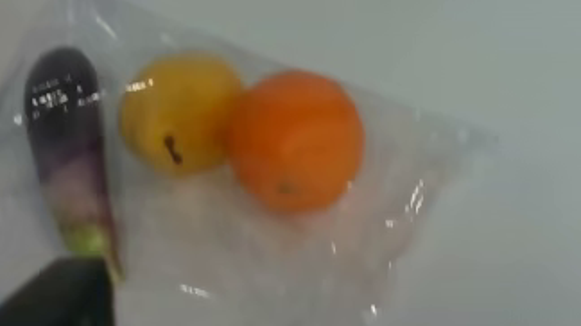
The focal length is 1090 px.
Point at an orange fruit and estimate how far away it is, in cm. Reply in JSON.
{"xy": [294, 140], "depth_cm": 57.4}
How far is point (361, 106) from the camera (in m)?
0.681
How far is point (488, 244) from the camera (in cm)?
58.6
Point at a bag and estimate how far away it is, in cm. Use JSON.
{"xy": [250, 292], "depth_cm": 56.8}
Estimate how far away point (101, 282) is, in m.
0.115
